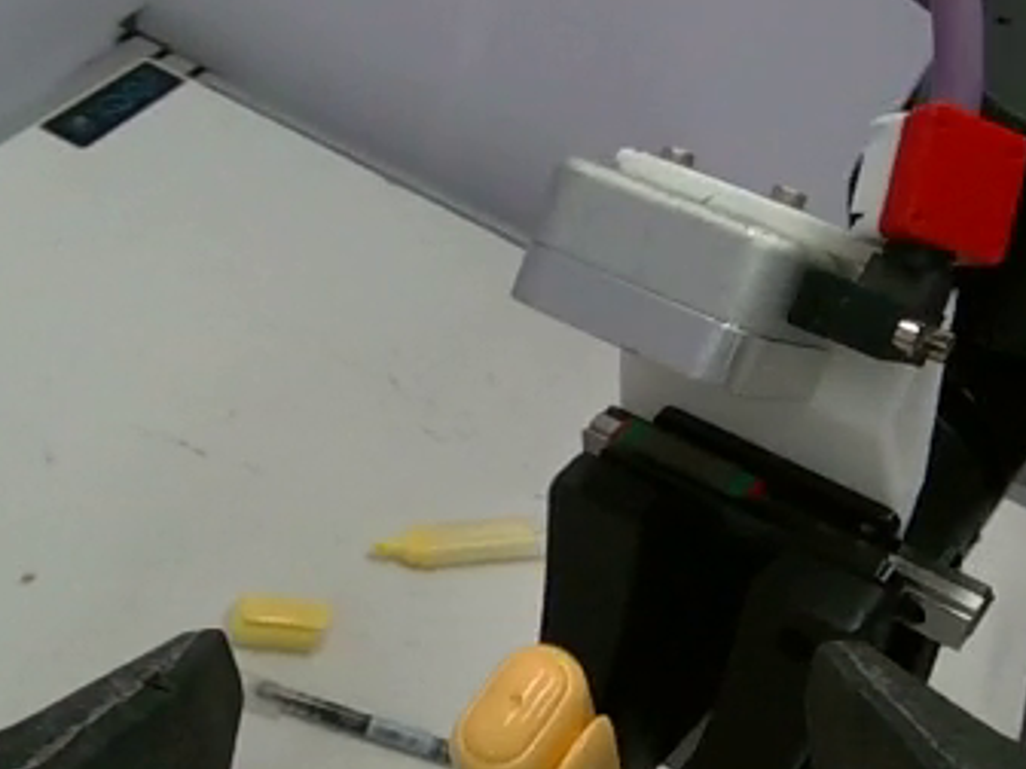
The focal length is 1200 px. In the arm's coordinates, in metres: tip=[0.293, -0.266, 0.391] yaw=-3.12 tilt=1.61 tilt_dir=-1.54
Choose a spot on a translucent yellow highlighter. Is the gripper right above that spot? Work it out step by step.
Translucent yellow highlighter: at (532, 746)
Going straight down, the gripper lands at: (483, 744)
Error right in the picture ≈ 0.006 m
Error up in the picture ≈ 0.000 m
Picture right, in the arm's axes = (cos(yaw), sin(yaw)) = (cos(-3.12), sin(-3.12)) = (-1.000, -0.022)
Picture up, in the arm's axes = (-sin(yaw), cos(yaw)) = (0.022, -1.000)
Move = error right × picture right + error up × picture up = 0.006 × (-1.000, -0.022) + 0.000 × (0.022, -1.000) = (-0.006, 0.000) m
Goal = tip + move = (0.293, -0.266) + (-0.006, 0.000) = (0.287, -0.266) m
Distance to move = √((-0.006)² + 0.000²) = 0.006 m
Lined up (within 0.02 m)? 0.006 < 0.02, so yes
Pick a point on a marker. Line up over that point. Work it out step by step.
Marker: at (389, 733)
Going straight down, the gripper lands at: (483, 744)
Error right in the picture ≈ 0.020 m, after correcting for the viewing angle (in raw pixels, the point is left of the landing spot)
Error up in the picture ≈ 0.208 m
Picture right, in the arm's axes = (cos(yaw), sin(yaw)) = (cos(-3.12), sin(-3.12)) = (-1.000, -0.022)
Picture up, in the arm's axes = (-sin(yaw), cos(yaw)) = (0.022, -1.000)
Move = error right × picture right + error up × picture up = 0.020 × (-1.000, -0.022) + 0.208 × (0.022, -1.000) = (-0.015, -0.208) m
Goal = tip + move = (0.293, -0.266) + (-0.015, -0.208) = (0.278, -0.474) m
Distance to move = √((-0.015)² + (-0.208)²) = 0.209 m
Lined up to begin with (within 0.02 m)? 0.209 ≥ 0.02, so no
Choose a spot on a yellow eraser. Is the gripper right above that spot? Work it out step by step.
Yellow eraser: at (267, 624)
Going straight down, the gripper lands at: (483, 744)
Error right in the picture ≈ -0.044 m
Error up in the picture ≈ 0.250 m
Picture right, in the arm's axes = (cos(yaw), sin(yaw)) = (cos(-3.12), sin(-3.12)) = (-1.000, -0.022)
Picture up, in the arm's axes = (-sin(yaw), cos(yaw)) = (0.022, -1.000)
Move = error right × picture right + error up × picture up = -0.044 × (-1.000, -0.022) + 0.250 × (0.022, -1.000) = (0.049, -0.249) m
Goal = tip + move = (0.293, -0.266) + (0.049, -0.249) = (0.342, -0.515) m
Distance to move = √(0.049² + (-0.249)²) = 0.254 m
Lined up (within 0.02 m)? 0.254 ≥ 0.02, so no
